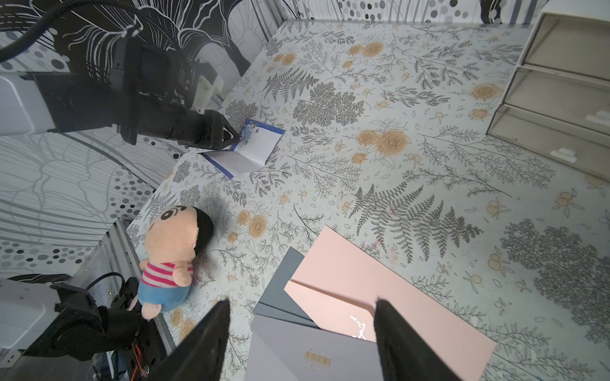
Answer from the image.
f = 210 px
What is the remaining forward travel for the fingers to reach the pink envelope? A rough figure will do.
Approximately 150 mm.
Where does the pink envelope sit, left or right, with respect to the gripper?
Right.
